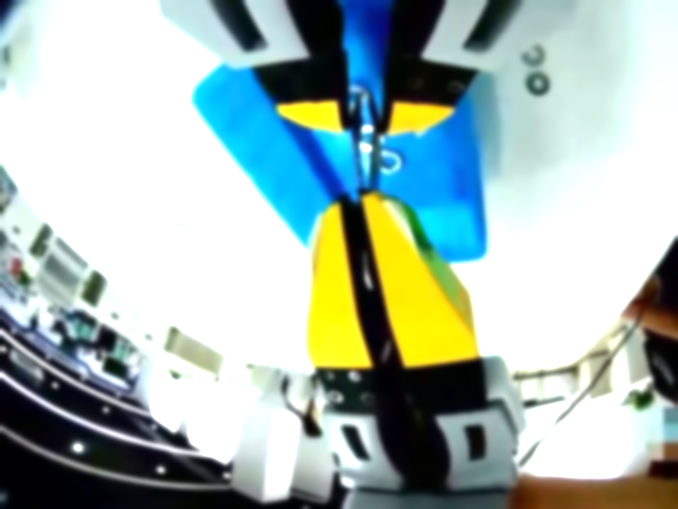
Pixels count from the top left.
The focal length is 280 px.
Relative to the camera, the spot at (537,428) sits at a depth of 2.73 meters.
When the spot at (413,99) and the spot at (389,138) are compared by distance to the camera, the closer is the spot at (413,99).
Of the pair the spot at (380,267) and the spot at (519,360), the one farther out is the spot at (519,360).
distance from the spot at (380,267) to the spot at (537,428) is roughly 4.75 meters
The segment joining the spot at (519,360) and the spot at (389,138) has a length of 0.61 meters.
